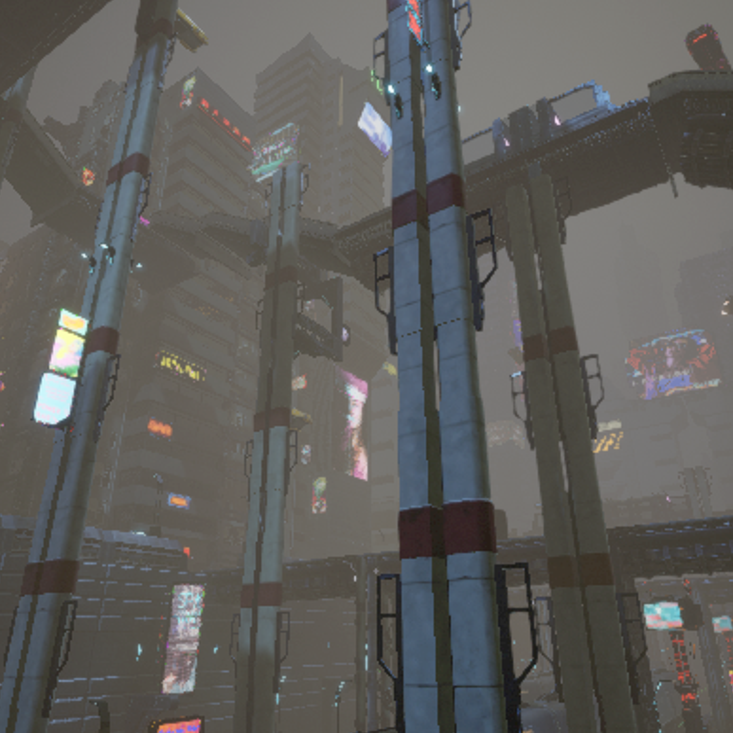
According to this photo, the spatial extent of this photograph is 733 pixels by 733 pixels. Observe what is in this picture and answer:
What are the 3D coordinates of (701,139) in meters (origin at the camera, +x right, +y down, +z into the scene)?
(14.99, -10.08, 26.78)

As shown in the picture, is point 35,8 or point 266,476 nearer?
point 266,476

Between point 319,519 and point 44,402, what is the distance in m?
53.0

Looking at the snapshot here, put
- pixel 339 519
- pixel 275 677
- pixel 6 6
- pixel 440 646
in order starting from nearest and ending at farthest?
1. pixel 440 646
2. pixel 275 677
3. pixel 6 6
4. pixel 339 519

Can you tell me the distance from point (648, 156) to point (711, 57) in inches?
767

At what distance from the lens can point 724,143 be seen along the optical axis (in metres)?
26.3

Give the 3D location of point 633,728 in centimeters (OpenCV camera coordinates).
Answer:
(851, 1151, 1859)

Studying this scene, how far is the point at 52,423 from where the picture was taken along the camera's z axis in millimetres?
22522

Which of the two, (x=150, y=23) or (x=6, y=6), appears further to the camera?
(x=6, y=6)

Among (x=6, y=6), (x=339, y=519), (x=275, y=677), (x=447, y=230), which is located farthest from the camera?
(x=339, y=519)

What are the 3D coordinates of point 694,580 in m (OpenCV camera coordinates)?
(28.18, 18.41, 50.38)

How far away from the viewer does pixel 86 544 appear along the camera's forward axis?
35460 mm

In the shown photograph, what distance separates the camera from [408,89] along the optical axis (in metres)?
19.1

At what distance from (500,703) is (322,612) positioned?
4177 centimetres

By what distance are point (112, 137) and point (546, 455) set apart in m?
56.0

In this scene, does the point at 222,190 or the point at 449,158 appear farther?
the point at 222,190

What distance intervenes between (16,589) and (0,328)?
37.5m

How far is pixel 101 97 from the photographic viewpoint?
6745 centimetres

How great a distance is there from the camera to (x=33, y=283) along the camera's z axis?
197ft

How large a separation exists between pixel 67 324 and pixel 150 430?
2983 centimetres

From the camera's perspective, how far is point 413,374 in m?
15.1

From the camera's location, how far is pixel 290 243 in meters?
37.2

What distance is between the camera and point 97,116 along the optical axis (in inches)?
2575
